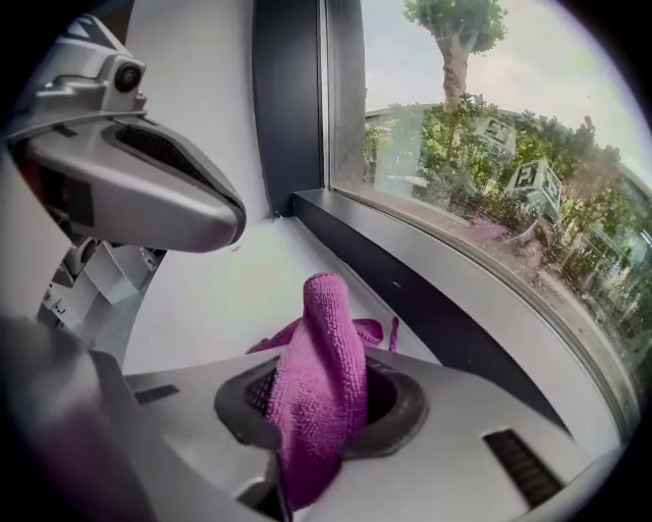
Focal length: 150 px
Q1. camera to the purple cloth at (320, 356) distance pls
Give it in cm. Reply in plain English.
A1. The purple cloth at (320, 356) lies at roughly 7.2 centimeters from the camera.

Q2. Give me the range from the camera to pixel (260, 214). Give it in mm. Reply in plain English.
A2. The range from the camera to pixel (260, 214) is 317 millimeters.

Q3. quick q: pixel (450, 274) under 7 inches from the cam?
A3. Yes

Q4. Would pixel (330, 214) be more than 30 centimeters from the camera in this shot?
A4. No

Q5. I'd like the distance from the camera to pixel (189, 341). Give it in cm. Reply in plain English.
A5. Looking through the camera, pixel (189, 341) is about 11.6 centimeters away.

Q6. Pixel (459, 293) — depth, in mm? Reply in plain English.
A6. Looking through the camera, pixel (459, 293) is about 79 millimeters away.

